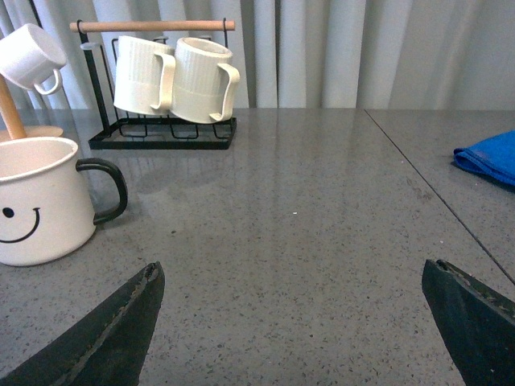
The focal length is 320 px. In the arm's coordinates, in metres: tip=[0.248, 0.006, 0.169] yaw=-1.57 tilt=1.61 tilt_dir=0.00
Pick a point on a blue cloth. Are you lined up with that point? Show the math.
Blue cloth: at (491, 157)
Going straight down, the gripper lands: below the picture
Error right in the picture ≈ 0.284 m
Error up in the picture ≈ 0.300 m
Picture right, in the arm's axes = (cos(yaw), sin(yaw)) = (cos(-1.57), sin(-1.57)) = (0.001, -1.000)
Picture up, in the arm's axes = (-sin(yaw), cos(yaw)) = (1.000, 0.001)
Move = error right × picture right + error up × picture up = 0.284 × (0.001, -1.000) + 0.300 × (1.000, 0.001) = (0.300, -0.284) m
New position = tip + move = (0.248, 0.006) + (0.300, -0.284) = (0.548, -0.278) m
Distance to move = √(0.300² + (-0.284)²) = 0.413 m
Lined up (within 0.02 m)? 0.413 ≥ 0.02, so no
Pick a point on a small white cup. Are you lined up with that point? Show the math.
Small white cup: at (146, 64)
Going straight down, the gripper lands: below the picture
Error right in the picture ≈ -0.159 m
Error up in the picture ≈ 0.386 m
Picture right, in the arm's axes = (cos(yaw), sin(yaw)) = (cos(-1.57), sin(-1.57)) = (0.001, -1.000)
Picture up, in the arm's axes = (-sin(yaw), cos(yaw)) = (1.000, 0.001)
Move = error right × picture right + error up × picture up = -0.159 × (0.001, -1.000) + 0.386 × (1.000, 0.001) = (0.386, 0.159) m
New position = tip + move = (0.248, 0.006) + (0.386, 0.159) = (0.634, 0.165) m
Distance to move = √(0.386² + 0.159²) = 0.417 m
Lined up (within 0.02 m)? 0.417 ≥ 0.02, so no
